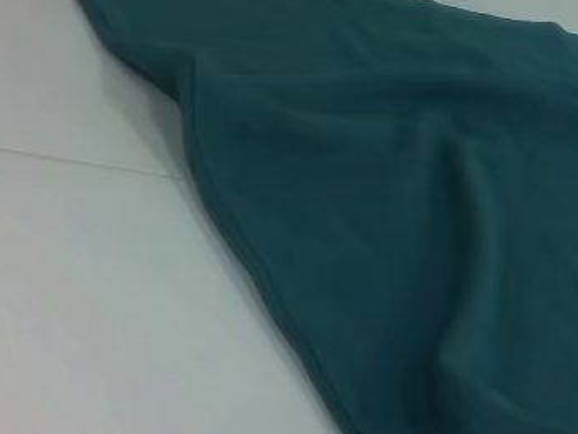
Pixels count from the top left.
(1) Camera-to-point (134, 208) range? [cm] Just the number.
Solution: 34.9
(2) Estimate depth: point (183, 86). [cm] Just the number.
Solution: 41.8
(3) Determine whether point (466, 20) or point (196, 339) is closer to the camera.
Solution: point (196, 339)
